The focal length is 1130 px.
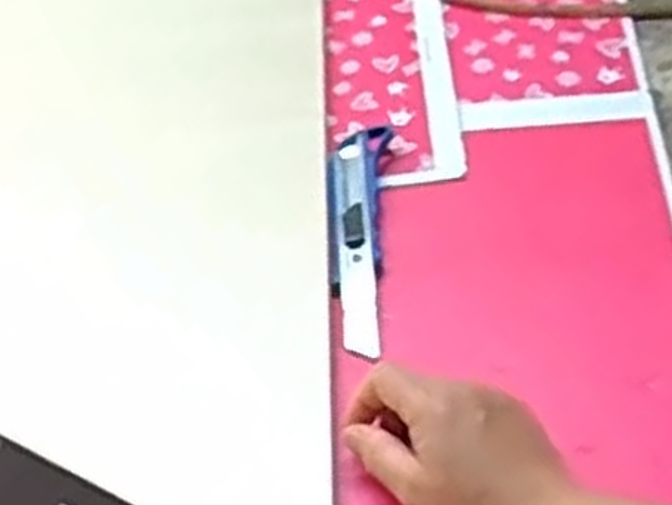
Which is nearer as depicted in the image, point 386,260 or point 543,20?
point 386,260

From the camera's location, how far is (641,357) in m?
0.679

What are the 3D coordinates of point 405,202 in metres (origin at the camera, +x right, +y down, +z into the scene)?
(0.048, -0.034, 0.773)

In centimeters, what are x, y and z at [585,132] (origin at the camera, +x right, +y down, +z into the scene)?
(17.9, -8.6, 80.8)

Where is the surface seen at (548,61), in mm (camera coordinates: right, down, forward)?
(170, -153, 903)

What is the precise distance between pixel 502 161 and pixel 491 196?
0.089 ft

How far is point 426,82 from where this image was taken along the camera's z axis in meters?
0.884

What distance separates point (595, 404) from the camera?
2.190 ft

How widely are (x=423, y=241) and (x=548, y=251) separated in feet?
0.292

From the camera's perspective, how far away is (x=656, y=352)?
0.675 m

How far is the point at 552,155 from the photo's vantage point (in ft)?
2.592

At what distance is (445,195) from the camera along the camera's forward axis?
785 millimetres

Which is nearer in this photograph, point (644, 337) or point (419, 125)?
point (644, 337)

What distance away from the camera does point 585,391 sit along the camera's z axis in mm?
681

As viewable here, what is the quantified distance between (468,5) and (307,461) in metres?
0.483

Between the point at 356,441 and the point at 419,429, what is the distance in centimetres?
5.0

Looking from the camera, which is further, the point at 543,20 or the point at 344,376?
the point at 543,20

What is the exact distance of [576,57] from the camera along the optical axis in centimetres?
90.6

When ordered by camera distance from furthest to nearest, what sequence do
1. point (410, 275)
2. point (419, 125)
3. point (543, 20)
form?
point (543, 20) > point (419, 125) > point (410, 275)

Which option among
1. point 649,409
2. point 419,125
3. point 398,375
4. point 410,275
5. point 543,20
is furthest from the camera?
point 543,20

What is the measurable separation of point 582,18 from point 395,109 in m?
0.201

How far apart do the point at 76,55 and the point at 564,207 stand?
0.552 m

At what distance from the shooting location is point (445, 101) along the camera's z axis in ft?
2.791
